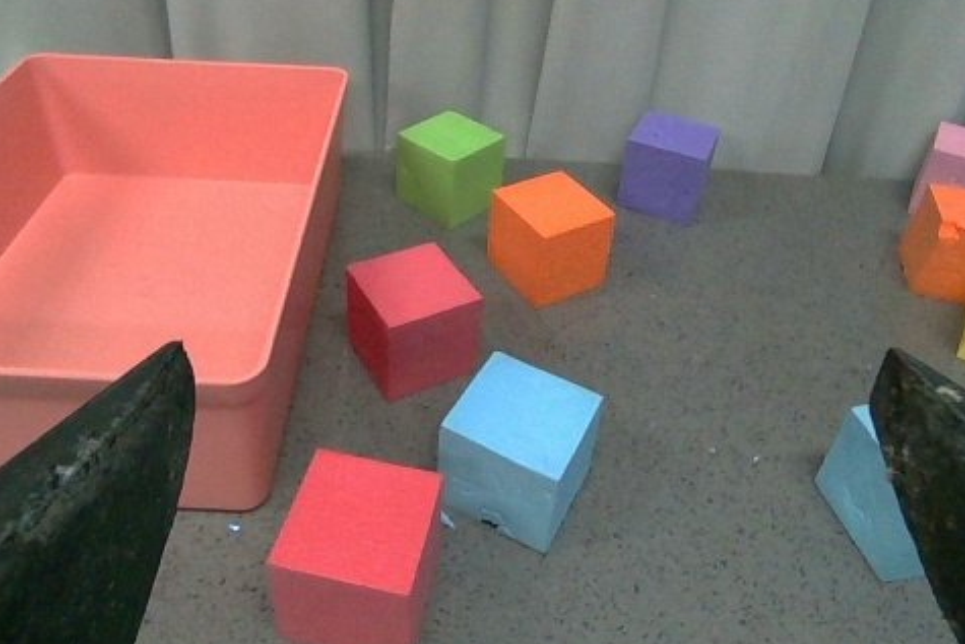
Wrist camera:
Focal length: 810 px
| wrist frame vert delta from the tool axis to the block at x=356, y=549 | down 209 millimeters |
| lateral correction for the block at x=356, y=549 | left 48 millimeters |
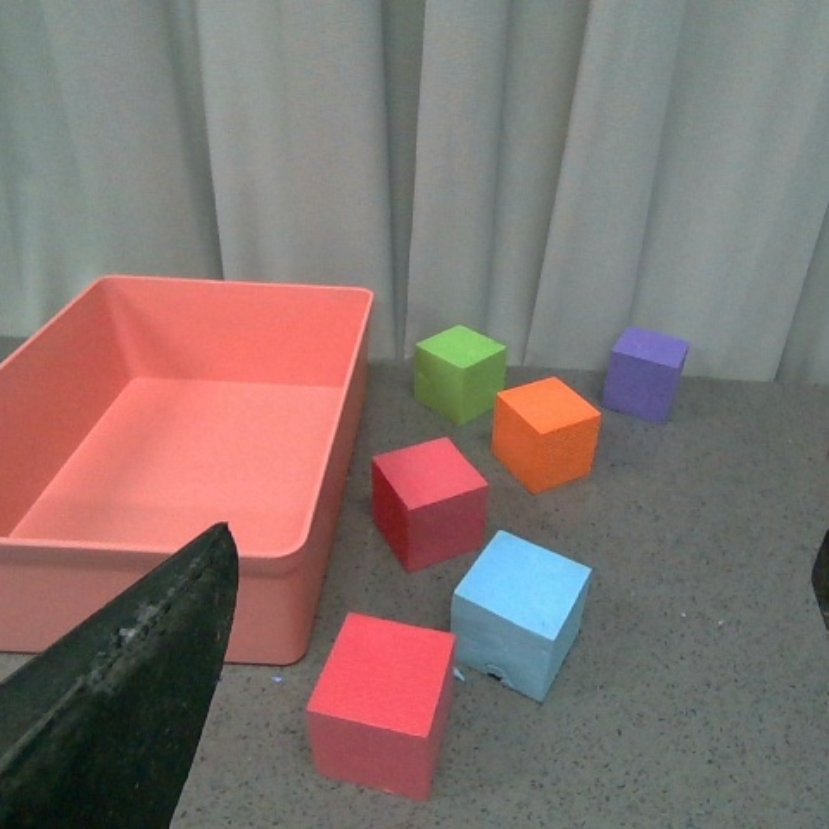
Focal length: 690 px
| wrist frame vert delta from the tool axis to the block at x=379, y=707 | down 207 millimeters |
| lateral correction for the block at x=379, y=707 | left 46 millimeters |
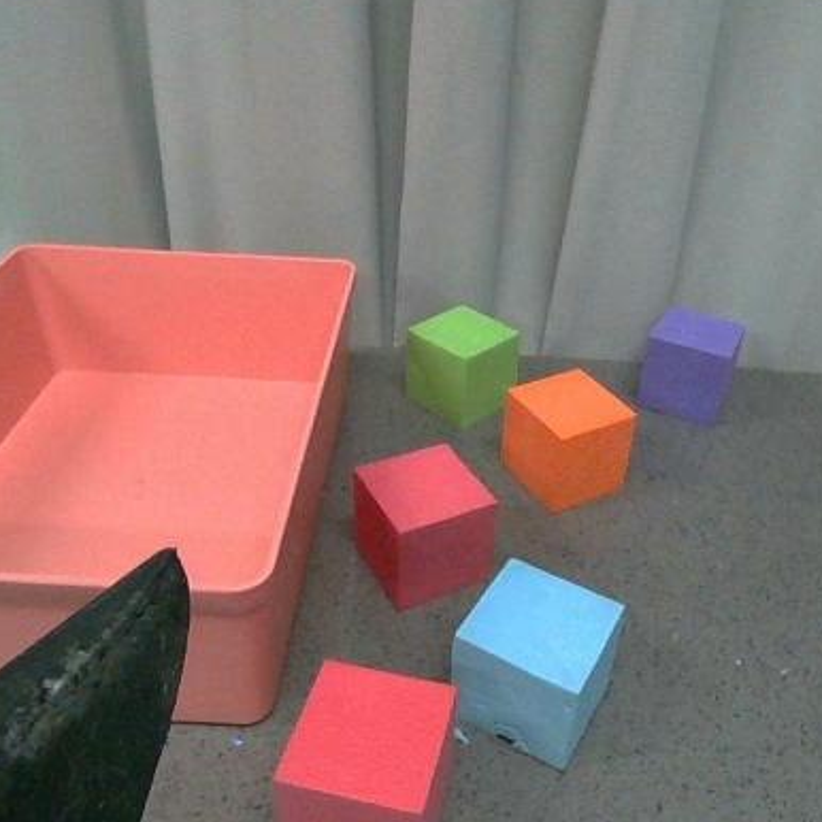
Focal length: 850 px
| wrist frame vert delta from the tool axis to the block at x=363, y=776 | down 208 millimeters |
| lateral correction for the block at x=363, y=776 | left 46 millimeters |
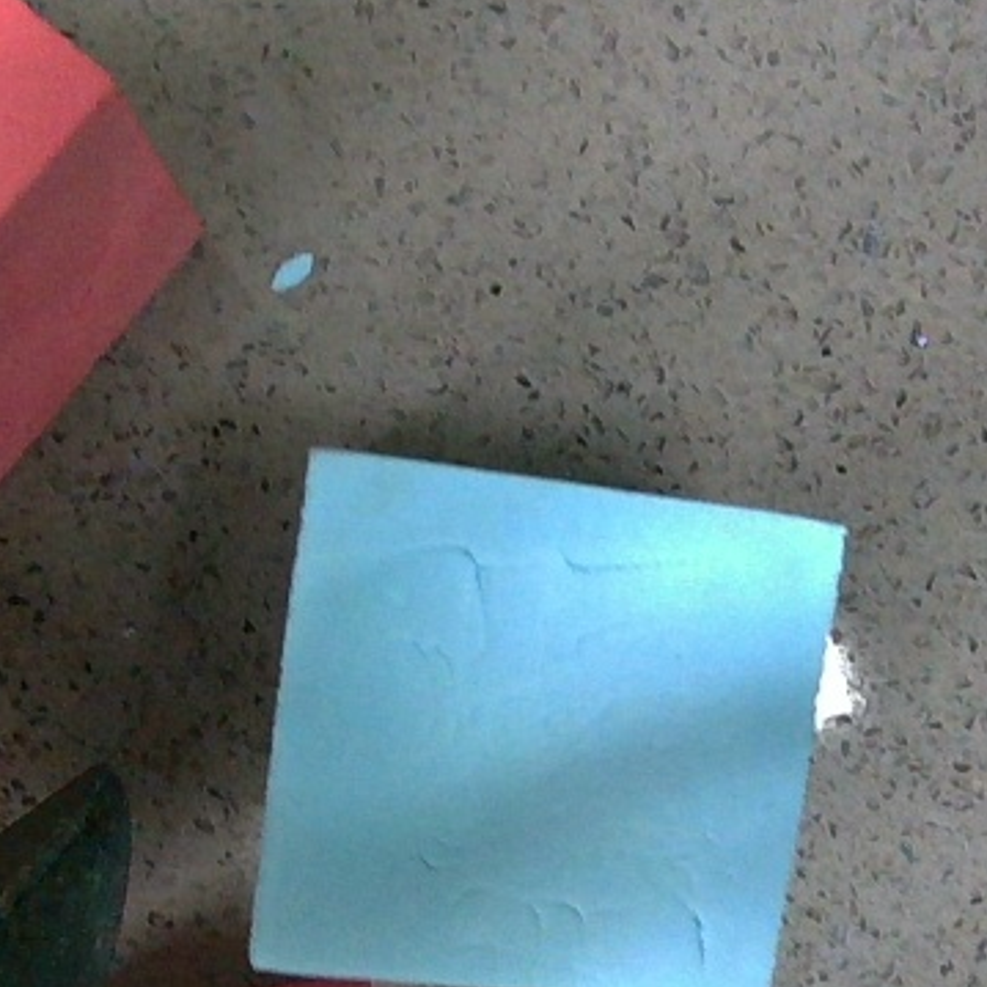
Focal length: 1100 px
| lateral correction for the block at x=545, y=735 | left 3 millimeters |
